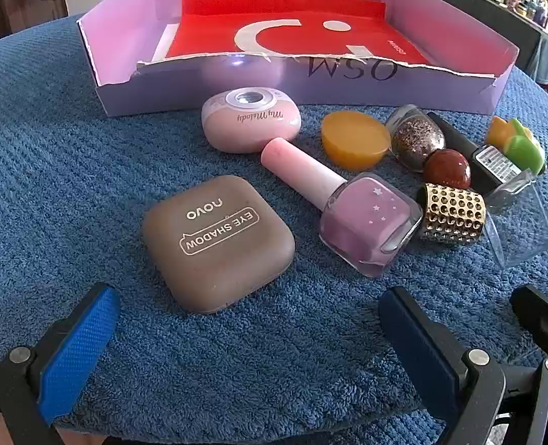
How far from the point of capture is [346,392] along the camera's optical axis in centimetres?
9.4

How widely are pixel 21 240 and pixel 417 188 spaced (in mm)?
204

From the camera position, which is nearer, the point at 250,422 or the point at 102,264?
the point at 250,422

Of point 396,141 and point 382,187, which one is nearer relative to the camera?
point 382,187

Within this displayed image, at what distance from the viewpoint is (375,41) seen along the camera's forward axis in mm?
288

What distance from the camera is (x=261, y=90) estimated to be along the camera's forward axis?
159 mm

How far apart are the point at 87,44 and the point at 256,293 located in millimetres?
161

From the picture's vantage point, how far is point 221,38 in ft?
0.858

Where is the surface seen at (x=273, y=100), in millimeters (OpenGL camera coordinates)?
(1, 62, -152)

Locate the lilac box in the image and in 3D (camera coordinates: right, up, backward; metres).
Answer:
(301, 27), at (0.034, 0.211, -0.294)

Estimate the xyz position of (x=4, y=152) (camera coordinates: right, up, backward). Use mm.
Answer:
(-183, 44, -152)

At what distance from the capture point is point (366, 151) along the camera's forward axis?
149mm

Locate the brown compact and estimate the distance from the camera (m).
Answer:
(218, 241), 0.107 m

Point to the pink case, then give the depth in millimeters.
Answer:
[250,120], 144 millimeters

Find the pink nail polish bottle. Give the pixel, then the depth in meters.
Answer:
(352, 206), 0.120 meters

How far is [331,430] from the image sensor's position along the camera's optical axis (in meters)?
0.090

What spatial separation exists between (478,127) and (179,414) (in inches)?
10.39

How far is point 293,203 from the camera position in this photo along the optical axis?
0.143 metres

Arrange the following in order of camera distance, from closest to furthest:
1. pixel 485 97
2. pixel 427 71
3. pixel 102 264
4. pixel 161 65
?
pixel 102 264 → pixel 161 65 → pixel 427 71 → pixel 485 97

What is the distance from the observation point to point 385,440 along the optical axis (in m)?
0.087

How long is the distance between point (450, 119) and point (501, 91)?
0.068 m
